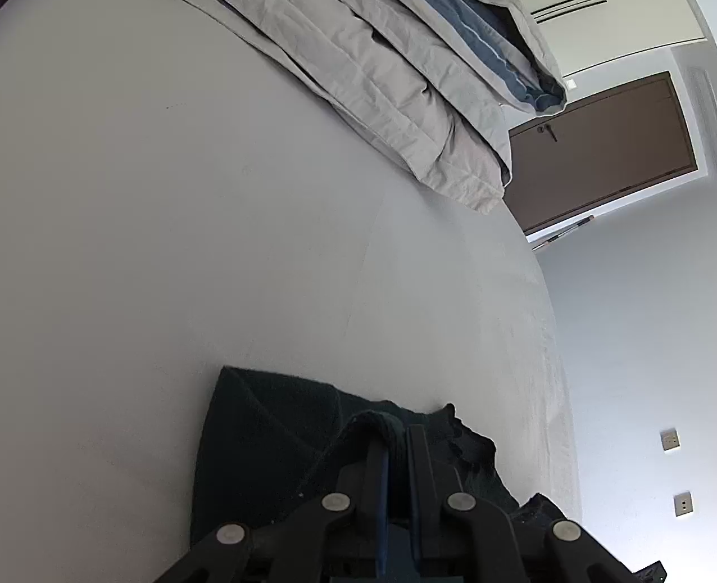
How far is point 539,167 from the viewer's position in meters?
2.445

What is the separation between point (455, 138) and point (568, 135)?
2.522 m

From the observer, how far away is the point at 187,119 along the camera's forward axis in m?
0.236

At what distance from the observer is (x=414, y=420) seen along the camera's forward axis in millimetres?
283

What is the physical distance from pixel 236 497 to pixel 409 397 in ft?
0.640

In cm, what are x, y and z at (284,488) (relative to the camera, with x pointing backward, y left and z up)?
(-16.9, 4.5, -10.8)

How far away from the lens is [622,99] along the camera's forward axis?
1857 millimetres

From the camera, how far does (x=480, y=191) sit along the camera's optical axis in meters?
0.514

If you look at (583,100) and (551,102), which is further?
(583,100)

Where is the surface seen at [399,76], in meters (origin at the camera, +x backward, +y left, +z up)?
(-0.425, -0.048, 0.310)

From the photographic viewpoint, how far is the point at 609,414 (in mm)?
1362

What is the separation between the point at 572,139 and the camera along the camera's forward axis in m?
2.222

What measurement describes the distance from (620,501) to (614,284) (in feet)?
4.747

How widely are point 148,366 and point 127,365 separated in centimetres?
1.2

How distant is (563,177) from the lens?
7.939 ft

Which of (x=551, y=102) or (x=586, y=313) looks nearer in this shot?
(x=551, y=102)

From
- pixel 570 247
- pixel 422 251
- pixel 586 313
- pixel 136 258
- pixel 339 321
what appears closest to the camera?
pixel 136 258

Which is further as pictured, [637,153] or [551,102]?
[637,153]

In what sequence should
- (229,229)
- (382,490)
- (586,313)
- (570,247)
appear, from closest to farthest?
1. (382,490)
2. (229,229)
3. (586,313)
4. (570,247)

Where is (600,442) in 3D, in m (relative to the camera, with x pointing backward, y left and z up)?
(-1.296, -1.207, -0.718)

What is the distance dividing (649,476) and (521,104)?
5.339ft

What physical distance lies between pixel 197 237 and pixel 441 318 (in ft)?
1.011

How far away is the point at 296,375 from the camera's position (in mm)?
224
